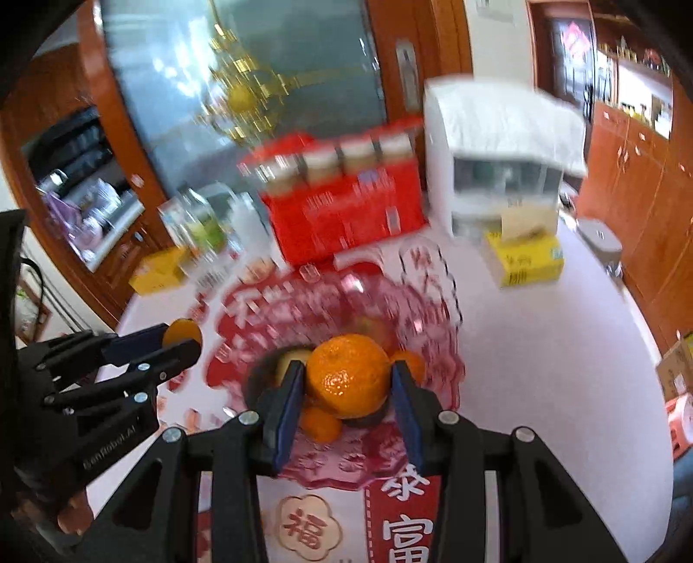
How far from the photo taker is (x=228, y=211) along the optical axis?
21.98 inches

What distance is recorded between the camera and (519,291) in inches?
14.70

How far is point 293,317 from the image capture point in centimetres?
36.8

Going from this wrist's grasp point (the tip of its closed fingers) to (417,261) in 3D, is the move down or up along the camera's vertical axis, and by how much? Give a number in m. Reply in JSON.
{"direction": "up", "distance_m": 0.102}

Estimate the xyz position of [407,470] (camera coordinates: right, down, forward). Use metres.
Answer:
(0.068, 0.196, 0.248)

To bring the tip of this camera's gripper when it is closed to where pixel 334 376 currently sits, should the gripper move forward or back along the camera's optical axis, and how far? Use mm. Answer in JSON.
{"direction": "back", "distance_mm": 25}

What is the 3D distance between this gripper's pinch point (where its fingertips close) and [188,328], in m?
0.116

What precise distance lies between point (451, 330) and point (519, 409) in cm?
14.6

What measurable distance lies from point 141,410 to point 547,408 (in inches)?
15.72

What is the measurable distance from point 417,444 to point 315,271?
43.6cm

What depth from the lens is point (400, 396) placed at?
0.097m

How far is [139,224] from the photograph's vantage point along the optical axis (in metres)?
1.236

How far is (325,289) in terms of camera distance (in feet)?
1.219

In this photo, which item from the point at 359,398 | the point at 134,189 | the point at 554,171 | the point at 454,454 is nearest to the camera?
the point at 454,454

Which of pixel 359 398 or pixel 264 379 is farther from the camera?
pixel 264 379

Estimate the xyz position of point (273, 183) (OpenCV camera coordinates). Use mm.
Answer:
(-119, -185, 388)

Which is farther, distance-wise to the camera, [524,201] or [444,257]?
[444,257]

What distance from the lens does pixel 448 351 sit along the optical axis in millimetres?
273

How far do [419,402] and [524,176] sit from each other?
1.512ft

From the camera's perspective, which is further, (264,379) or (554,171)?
(554,171)

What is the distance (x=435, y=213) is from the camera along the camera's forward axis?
1.627ft

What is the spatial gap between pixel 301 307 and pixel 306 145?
0.879 ft

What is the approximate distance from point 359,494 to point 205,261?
0.543 m

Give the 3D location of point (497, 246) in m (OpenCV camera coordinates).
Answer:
(0.246, -0.085, 0.377)

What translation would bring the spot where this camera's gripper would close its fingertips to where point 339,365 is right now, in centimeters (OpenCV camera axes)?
(-0.4, -0.9, -2.3)

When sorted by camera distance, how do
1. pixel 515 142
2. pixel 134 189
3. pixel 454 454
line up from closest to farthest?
pixel 454 454, pixel 515 142, pixel 134 189

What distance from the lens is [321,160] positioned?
1.275 feet
